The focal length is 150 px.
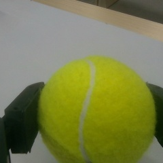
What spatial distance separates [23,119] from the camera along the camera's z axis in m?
0.065

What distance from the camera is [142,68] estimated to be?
20.2 cm

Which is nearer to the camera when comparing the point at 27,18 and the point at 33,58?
the point at 33,58

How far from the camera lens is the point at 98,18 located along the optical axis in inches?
12.93

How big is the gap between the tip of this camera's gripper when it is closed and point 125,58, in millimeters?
122

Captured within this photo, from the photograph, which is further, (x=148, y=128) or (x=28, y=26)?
(x=28, y=26)

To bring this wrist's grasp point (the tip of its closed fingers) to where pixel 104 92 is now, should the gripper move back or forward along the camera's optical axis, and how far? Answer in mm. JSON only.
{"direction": "back", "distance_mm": 45}

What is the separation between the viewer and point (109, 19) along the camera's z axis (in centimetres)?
32.6

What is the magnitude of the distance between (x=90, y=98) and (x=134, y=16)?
32.4 cm

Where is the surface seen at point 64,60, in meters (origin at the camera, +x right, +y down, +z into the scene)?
(-0.024, -0.031, 0.213)

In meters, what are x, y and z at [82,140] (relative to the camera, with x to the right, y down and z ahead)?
(0.000, 0.026, 0.066)

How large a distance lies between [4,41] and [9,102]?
0.125m

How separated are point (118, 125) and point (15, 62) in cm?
18.8

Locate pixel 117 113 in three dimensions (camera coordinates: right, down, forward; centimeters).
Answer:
(1.6, 1.4, 6.6)

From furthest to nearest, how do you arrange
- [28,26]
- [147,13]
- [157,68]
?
[147,13] → [28,26] → [157,68]

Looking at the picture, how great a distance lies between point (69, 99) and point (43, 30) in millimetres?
224

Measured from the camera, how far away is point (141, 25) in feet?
0.998

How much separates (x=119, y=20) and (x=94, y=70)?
29.2 cm

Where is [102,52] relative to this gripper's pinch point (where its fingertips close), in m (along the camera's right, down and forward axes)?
(0.024, -0.050, 0.110)

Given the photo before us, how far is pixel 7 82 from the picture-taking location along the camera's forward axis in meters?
0.187

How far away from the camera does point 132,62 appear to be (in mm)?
209

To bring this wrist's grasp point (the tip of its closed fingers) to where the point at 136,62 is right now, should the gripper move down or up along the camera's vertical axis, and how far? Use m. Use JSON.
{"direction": "up", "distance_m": 0.034}

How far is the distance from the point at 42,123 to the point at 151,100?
2.29 inches

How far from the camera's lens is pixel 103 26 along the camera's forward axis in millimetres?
270

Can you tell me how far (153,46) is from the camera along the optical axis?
0.232 metres

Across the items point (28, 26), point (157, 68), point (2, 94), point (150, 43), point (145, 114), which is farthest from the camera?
point (28, 26)

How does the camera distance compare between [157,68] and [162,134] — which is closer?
[162,134]
